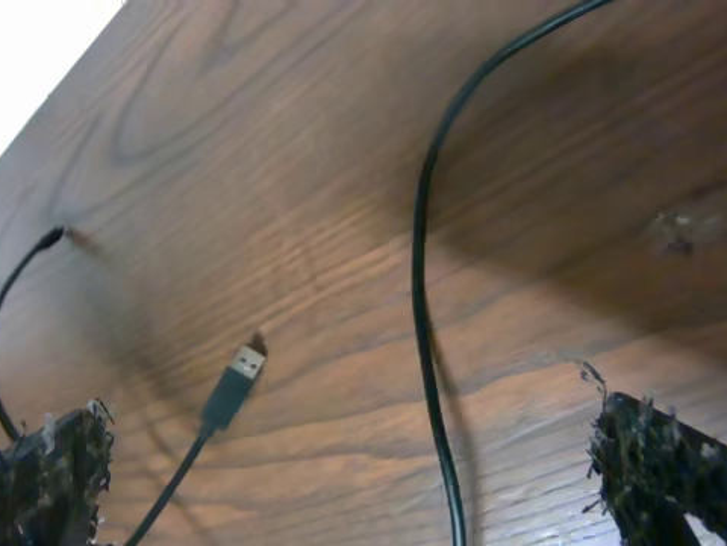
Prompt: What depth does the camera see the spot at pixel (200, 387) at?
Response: 26.0 cm.

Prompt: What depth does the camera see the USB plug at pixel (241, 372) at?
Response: 24.3 cm.

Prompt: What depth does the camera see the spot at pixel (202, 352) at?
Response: 26.2 cm.

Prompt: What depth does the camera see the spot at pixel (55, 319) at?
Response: 34.6 cm.

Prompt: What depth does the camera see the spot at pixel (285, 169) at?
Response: 24.4 cm.

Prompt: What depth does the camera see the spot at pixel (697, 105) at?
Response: 15.8 cm.

